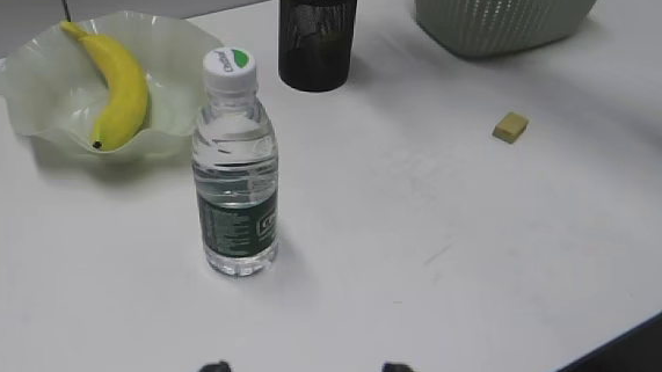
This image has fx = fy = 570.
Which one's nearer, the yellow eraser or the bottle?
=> bottle
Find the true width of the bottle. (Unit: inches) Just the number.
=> 2.2
